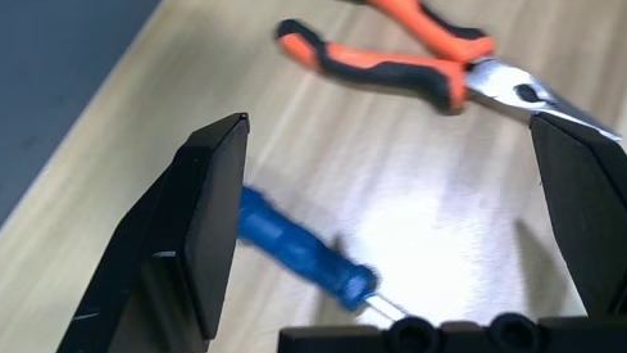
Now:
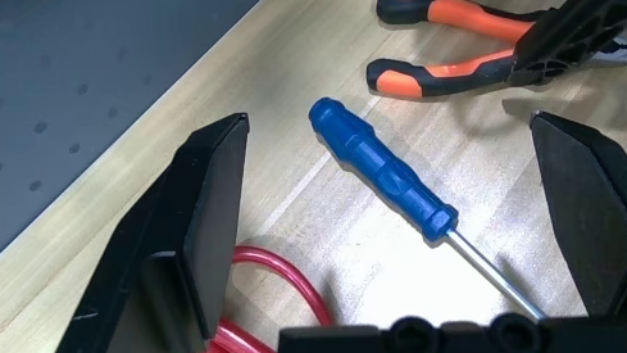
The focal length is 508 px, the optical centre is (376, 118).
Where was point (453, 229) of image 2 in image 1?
[372, 293]
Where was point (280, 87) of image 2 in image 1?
[157, 161]
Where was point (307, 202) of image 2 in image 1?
hidden
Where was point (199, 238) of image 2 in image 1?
on the gripper
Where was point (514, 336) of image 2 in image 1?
on the gripper
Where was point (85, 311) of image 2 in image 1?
on the gripper
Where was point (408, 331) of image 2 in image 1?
on the gripper
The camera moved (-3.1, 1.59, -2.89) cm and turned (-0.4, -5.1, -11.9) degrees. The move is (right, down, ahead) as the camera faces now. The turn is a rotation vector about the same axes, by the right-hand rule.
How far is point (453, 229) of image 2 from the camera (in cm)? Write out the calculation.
Match in image 1: (372, 293)
Lens distortion: small
Corrected for the turn = (372, 293) rotated by (0.4, 5.1, 11.9) degrees = (381, 289)
Shift in x = 381 - 453 = -72 px
Pixels from centre = 381 - 376 = 5 px
Depth = (focal length * move right - pixels from centre * move ahead) / shift = (508 * (-3.1) - 5 * (-2.89)) / (-72) = (-1574.8 - (-14.45)) / (-72) = -1560.35 / (-72) = 21.7 cm
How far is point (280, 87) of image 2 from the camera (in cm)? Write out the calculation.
Match in image 1: (157, 161)
Lens distortion: small
Corrected for the turn = (157, 161) rotated by (0.4, 5.1, 11.9) degrees = (205, 116)
Shift in x = 205 - 280 = -75 px
Pixels from centre = 205 - 376 = -171 px
Depth = (focal length * move right - pixels from centre * move ahead) / shift = (508 * (-3.1) - (-171) * (-2.89)) / (-75) = (-1574.8 - 494.19) / (-75) = -2068.99 / (-75) = 27.6 cm
